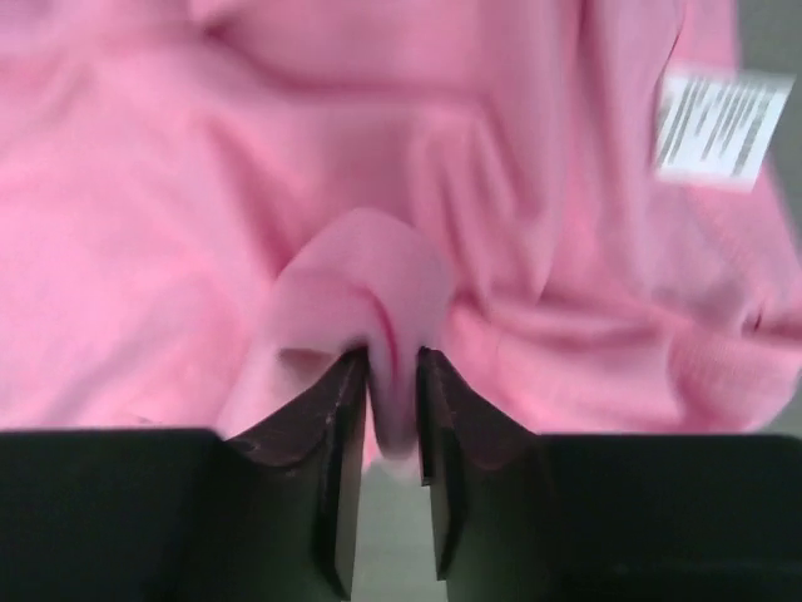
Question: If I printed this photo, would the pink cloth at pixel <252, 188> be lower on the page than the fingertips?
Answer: no

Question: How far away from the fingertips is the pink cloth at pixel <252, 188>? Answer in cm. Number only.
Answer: 6.8

